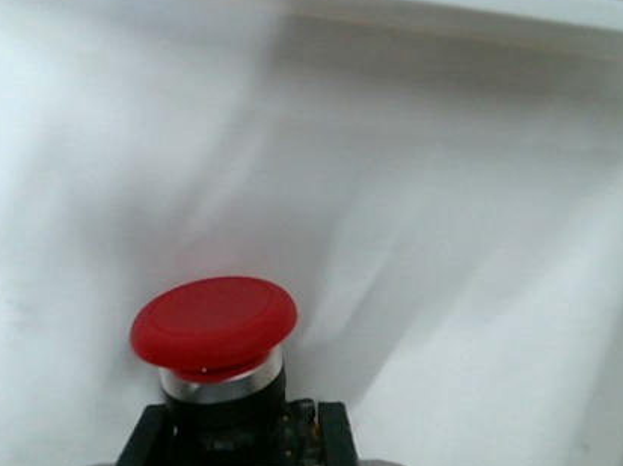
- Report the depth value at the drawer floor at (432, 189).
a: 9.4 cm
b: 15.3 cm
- b
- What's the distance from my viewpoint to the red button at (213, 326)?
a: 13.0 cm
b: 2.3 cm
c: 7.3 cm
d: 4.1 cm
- a
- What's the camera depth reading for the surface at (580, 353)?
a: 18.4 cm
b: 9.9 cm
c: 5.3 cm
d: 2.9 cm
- a
